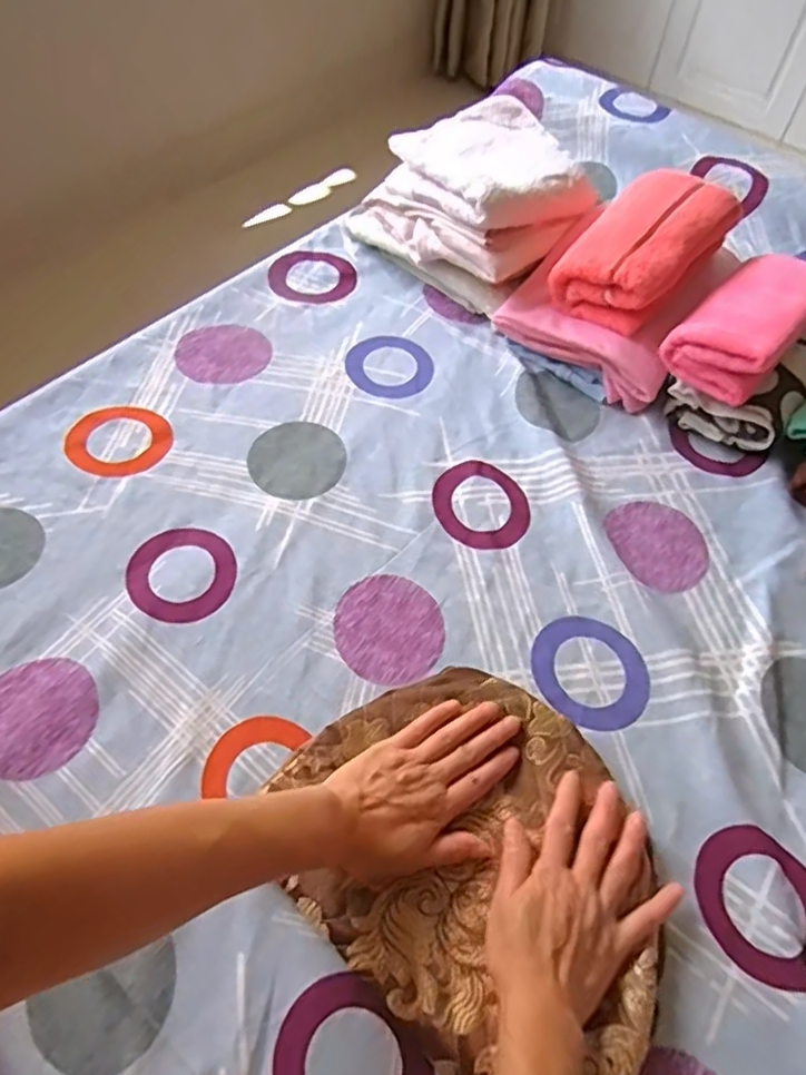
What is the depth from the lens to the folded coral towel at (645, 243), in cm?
70.7
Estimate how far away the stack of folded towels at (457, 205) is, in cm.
79.3
